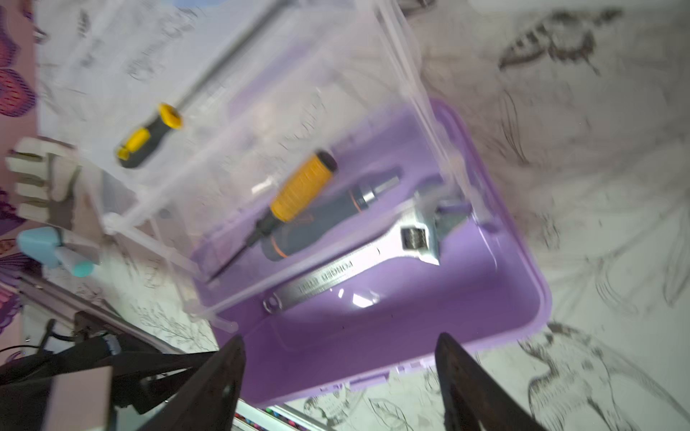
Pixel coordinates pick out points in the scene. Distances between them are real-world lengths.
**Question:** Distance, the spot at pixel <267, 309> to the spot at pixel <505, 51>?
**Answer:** 33.7 cm

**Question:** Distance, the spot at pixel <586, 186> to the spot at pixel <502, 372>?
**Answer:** 16.3 cm

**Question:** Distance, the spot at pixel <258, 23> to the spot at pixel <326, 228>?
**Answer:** 22.7 cm

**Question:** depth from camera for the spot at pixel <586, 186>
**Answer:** 18.8 cm

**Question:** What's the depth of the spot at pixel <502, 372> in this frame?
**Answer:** 21.9 cm

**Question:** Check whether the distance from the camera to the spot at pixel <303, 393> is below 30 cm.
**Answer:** yes

